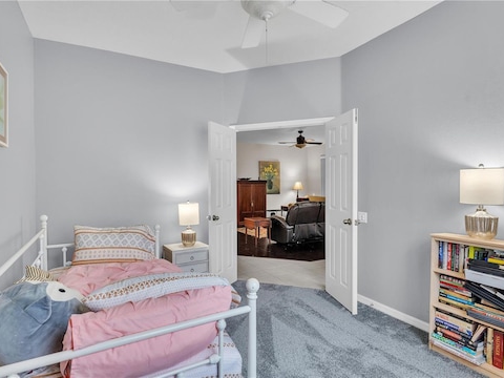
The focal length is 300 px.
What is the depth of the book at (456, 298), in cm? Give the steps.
Edges: (439, 292), (473, 302)
Actual size ≈ 26.4 cm
Size in the image = sqrt((473 - 439)^2 + (302 - 292)^2) = 35 px
Depth = focal length * actual size / size in the image = 300 * 26.4 / 35 = 226.3 cm
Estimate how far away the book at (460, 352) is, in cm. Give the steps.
Edges: (431, 340), (484, 360)
Actual size ≈ 41.0 cm
Size in the image = sqrt((484 - 431)^2 + (360 - 340)^2) = 57 px
Depth = focal length * actual size / size in the image = 300 * 41.0 / 57 = 215.8 cm
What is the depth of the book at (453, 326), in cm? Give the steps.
Edges: (434, 319), (472, 331)
Actual size ≈ 30.0 cm
Size in the image = sqrt((472 - 434)^2 + (331 - 319)^2) = 40 px
Depth = focal length * actual size / size in the image = 300 * 30.0 / 40 = 225.0 cm
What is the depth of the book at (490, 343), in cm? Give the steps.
Edges: (490, 327), (488, 363)
Actual size ≈ 24.6 cm
Size in the image = sqrt((490 - 488)^2 + (363 - 327)^2) = 36 px
Depth = focal length * actual size / size in the image = 300 * 24.6 / 36 = 205.0 cm
